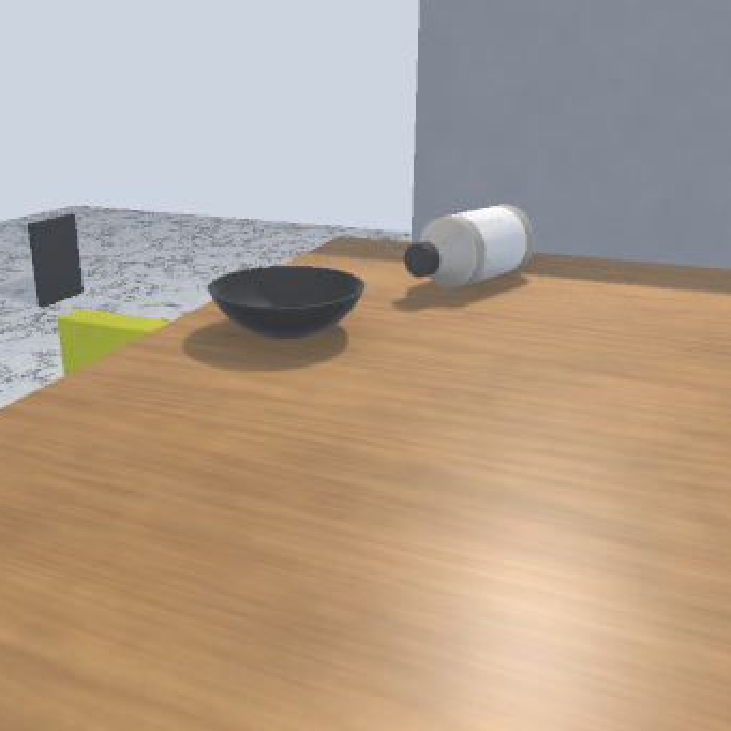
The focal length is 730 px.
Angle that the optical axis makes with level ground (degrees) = 22°
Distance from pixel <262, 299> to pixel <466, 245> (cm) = 18.6 cm
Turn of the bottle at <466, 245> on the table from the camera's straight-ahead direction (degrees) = 43°
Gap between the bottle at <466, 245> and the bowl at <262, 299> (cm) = 7.6 cm
